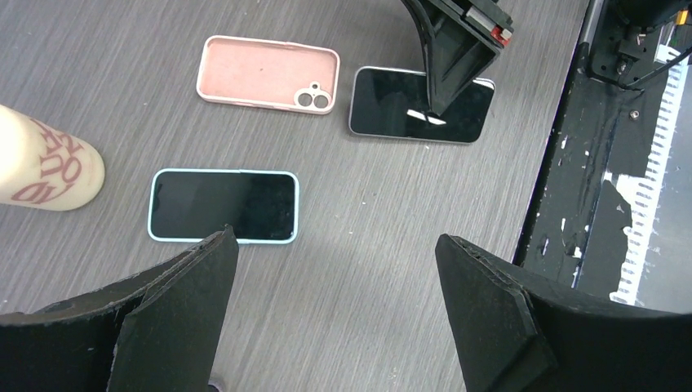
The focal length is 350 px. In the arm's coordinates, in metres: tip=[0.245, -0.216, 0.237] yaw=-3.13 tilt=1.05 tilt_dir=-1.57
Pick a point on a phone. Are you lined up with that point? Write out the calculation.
Phone: at (205, 199)
Where the gripper would land if it went straight down: (336, 251)
Error right in the image: about -0.136 m
Error up in the image: about 0.053 m
Image right, in the arm's axes = (cos(yaw), sin(yaw)) = (cos(-3.13), sin(-3.13)) = (-1.000, -0.012)
Image up, in the arm's axes = (-sin(yaw), cos(yaw)) = (0.012, -1.000)
Move = error right * image right + error up * image up = -0.136 * (-1.000, -0.012) + 0.053 * (0.012, -1.000) = (0.137, -0.051) m
Goal = tip + move = (0.245, -0.216) + (0.137, -0.051) = (0.382, -0.267) m
Length of the move = sqrt(0.137^2 + (-0.051)^2) = 0.146 m
Lined up (within 0.02 m)? 0.146 >= 0.02, so no
